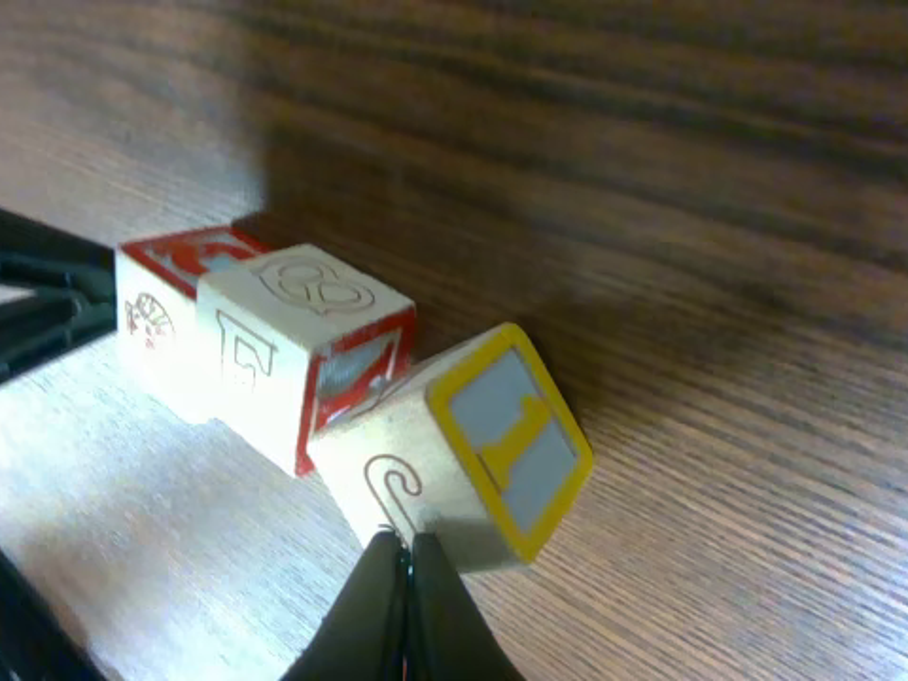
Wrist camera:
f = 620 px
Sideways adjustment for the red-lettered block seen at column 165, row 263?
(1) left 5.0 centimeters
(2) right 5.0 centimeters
1
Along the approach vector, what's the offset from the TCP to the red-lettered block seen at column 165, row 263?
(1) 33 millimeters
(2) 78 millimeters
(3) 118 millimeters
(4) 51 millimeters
4
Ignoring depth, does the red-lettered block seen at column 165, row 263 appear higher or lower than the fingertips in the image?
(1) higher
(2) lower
1
